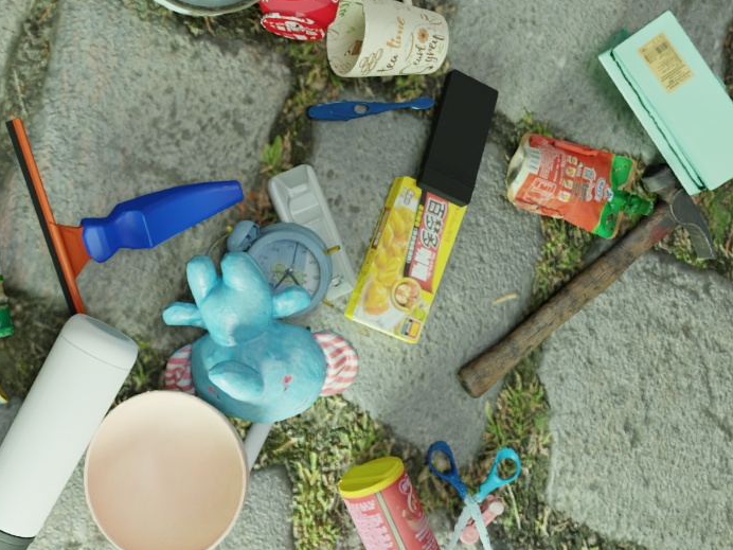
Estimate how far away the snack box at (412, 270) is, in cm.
96.9
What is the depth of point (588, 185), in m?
0.978
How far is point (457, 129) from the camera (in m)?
0.970
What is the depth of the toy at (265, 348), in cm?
85.4
